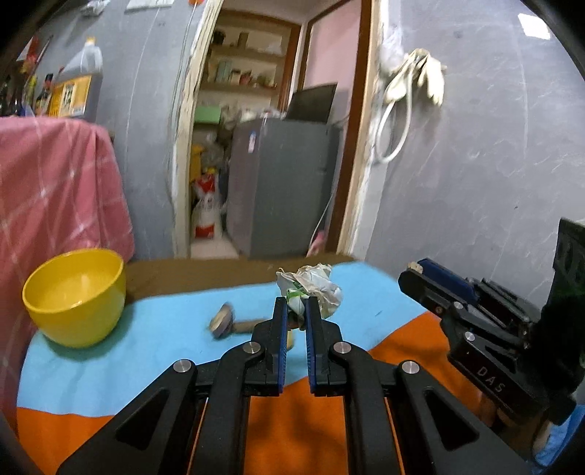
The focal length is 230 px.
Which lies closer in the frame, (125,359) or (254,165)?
(125,359)

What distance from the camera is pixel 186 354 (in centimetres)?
17.4

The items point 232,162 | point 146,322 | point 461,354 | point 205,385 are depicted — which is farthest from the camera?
point 232,162

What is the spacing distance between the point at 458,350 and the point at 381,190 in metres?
0.972

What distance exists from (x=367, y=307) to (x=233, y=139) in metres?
1.412

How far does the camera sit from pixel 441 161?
661 millimetres

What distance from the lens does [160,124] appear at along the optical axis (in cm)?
49.8

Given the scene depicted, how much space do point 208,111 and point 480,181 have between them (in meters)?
1.764

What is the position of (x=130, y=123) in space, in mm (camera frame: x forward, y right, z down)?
(448, -473, -358)

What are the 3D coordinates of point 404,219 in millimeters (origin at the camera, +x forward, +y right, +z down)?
(859, 466, -112)

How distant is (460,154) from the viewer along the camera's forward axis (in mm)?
580

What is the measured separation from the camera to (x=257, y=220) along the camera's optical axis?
117.4 centimetres

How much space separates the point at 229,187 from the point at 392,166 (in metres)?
1.038

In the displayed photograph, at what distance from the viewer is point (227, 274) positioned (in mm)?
301

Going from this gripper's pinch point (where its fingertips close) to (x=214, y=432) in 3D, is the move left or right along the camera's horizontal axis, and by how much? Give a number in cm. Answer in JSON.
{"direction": "left", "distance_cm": 1.9}

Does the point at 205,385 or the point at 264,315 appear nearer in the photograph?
the point at 205,385

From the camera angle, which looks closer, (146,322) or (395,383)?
(395,383)

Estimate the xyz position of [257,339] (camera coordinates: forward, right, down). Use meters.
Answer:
(0.086, -0.015, 0.039)

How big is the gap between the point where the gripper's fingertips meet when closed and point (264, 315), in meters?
0.134

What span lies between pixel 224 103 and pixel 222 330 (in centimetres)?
197.9

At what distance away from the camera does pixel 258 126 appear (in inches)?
39.07

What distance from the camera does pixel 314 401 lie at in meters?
0.149

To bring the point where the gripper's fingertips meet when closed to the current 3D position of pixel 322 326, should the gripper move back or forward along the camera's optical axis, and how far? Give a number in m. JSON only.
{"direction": "back", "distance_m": 0.038}

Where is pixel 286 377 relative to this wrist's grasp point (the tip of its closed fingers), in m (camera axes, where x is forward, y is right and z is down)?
(0.044, -0.006, 0.081)

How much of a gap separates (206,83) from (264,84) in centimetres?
54.0

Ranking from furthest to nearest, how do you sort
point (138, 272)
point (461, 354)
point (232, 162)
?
point (232, 162)
point (138, 272)
point (461, 354)

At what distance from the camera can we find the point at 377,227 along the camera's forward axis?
1004mm
